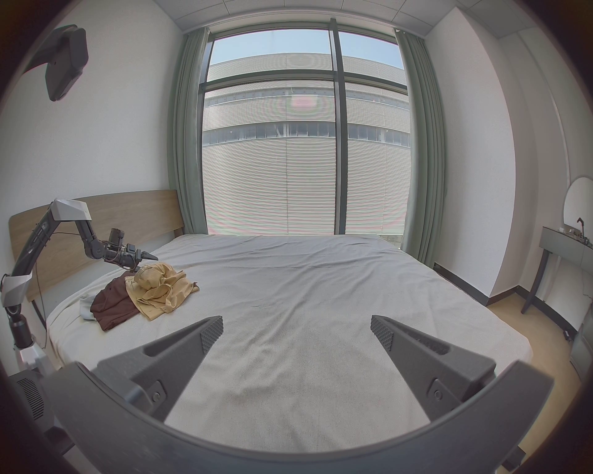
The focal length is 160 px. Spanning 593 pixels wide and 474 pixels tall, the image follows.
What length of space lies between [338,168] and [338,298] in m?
1.244

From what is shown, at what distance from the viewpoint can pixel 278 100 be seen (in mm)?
1291

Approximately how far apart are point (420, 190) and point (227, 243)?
1838mm

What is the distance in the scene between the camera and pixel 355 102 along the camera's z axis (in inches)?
48.11

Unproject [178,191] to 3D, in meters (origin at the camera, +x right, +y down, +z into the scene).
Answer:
(-1.183, -0.461, 1.339)

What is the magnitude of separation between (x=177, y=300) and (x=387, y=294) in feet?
2.688

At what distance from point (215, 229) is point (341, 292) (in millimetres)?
1473

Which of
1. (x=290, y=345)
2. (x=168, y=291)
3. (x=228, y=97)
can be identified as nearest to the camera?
(x=290, y=345)

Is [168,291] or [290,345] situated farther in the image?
[168,291]

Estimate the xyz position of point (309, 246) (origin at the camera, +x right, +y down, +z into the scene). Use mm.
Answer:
(97, 68, 1157)

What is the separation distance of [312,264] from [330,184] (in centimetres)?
97.4

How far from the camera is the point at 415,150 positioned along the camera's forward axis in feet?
3.924

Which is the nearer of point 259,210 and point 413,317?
point 413,317

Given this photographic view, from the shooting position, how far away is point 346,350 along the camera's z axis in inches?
13.56

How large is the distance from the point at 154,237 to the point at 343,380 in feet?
5.099

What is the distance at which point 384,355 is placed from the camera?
0.309m

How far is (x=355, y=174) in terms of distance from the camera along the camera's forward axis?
1.393m

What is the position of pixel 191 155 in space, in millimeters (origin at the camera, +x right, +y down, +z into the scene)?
(-993, -769, 1243)

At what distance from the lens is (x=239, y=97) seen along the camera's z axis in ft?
4.174

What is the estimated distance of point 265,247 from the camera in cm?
113.5

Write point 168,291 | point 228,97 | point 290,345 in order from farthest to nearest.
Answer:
point 228,97 → point 168,291 → point 290,345

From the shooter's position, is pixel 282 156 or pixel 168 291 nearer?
pixel 168 291

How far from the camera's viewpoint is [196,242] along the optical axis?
4.021 feet
